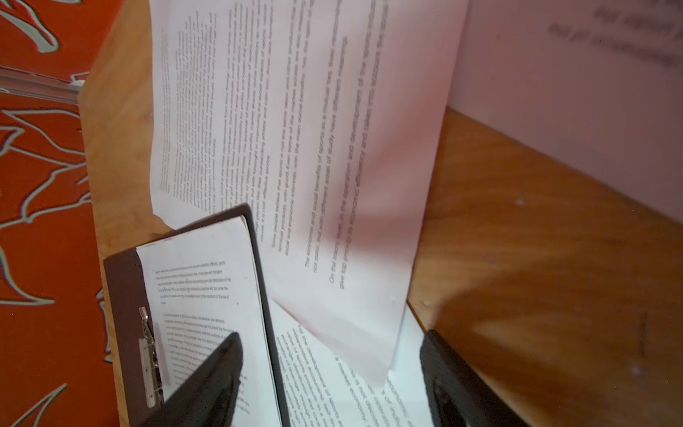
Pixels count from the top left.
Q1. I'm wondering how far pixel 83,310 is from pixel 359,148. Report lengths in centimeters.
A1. approx. 72.5 cm

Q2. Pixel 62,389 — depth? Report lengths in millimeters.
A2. approx. 487 mm

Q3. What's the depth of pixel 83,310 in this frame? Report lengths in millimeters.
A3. approx. 517 mm

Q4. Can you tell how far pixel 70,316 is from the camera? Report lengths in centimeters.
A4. approx. 50.1 cm

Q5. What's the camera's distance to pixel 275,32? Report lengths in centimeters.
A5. approx. 14.0 cm

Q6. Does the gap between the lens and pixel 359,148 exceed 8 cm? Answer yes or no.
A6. yes

